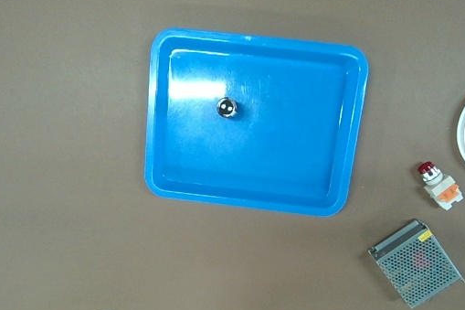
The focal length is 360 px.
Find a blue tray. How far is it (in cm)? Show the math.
Location: (281, 155)
Endpoints: (148, 110), (357, 133)
Apparent size = √((357 - 148)² + (133 - 110)²) = 210 px
Real size ≈ 33.1 cm
Distance from the camera = focal length · real size / apparent size = 360 · 33.1 / 210 = 56.7 cm
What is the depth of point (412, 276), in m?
0.587
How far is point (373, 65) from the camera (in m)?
0.554
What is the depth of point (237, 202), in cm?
58.6
